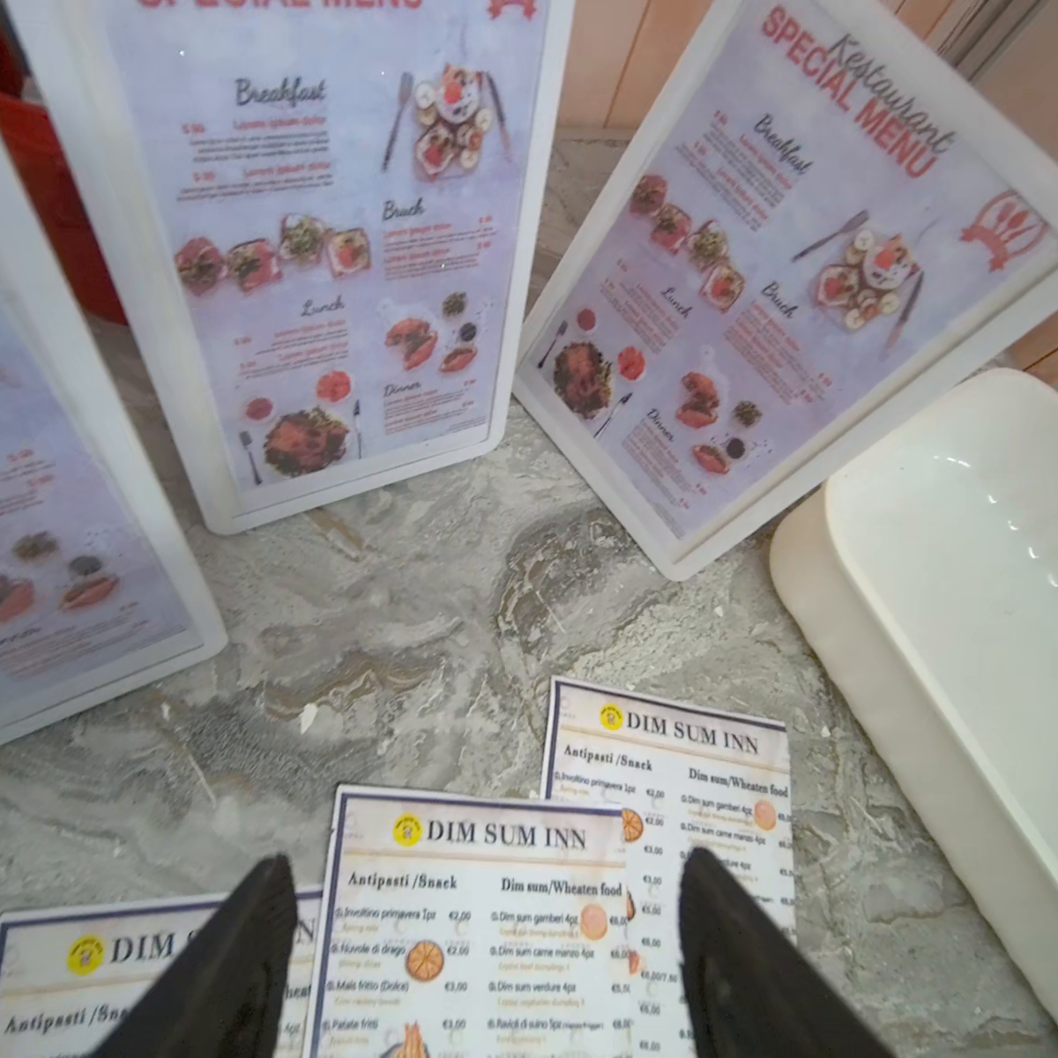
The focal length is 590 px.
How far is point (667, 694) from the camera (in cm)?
32.4
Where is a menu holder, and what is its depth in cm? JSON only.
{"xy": [831, 233], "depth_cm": 23.3}
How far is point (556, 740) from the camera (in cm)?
30.0
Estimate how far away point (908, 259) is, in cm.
22.1
